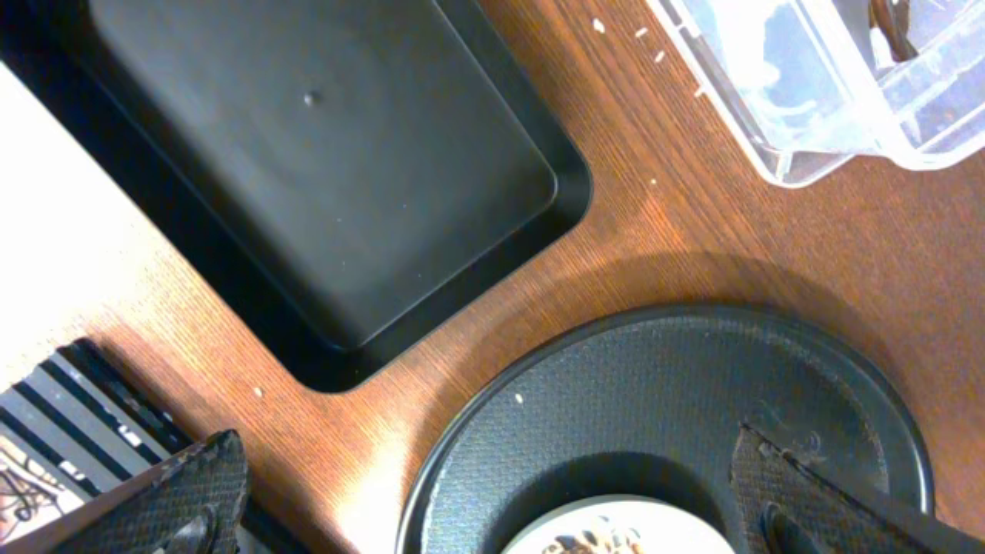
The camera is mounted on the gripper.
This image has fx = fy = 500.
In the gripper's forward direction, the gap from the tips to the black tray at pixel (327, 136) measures 214 millimeters.
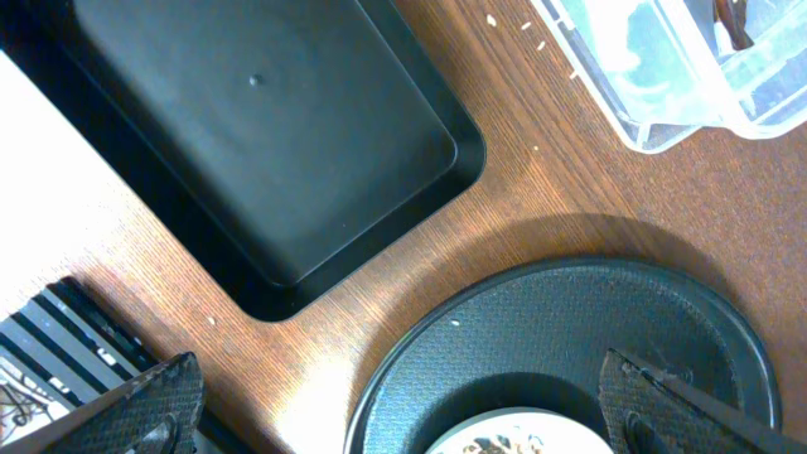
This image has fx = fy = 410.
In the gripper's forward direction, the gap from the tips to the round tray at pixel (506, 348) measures 181 millimeters.
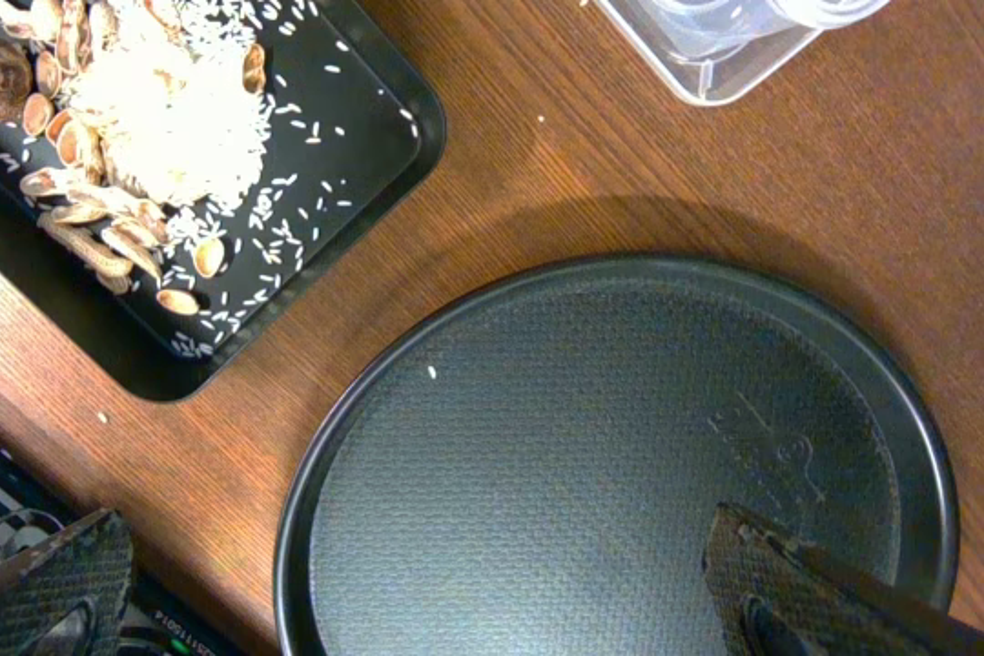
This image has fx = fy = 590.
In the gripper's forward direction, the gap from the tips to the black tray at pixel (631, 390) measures 196 millimeters.
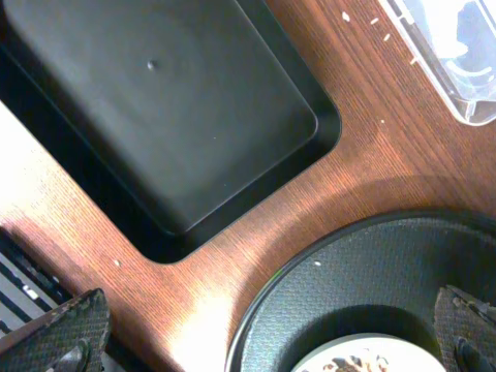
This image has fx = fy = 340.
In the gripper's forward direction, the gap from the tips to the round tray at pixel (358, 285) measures 181 millimeters.
